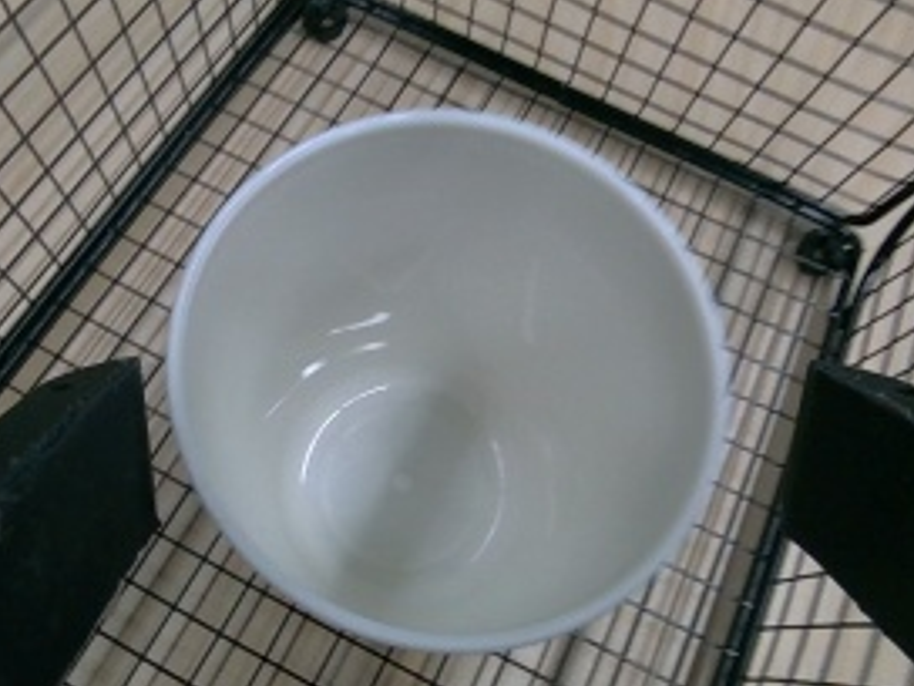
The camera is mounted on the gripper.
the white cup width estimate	7 cm
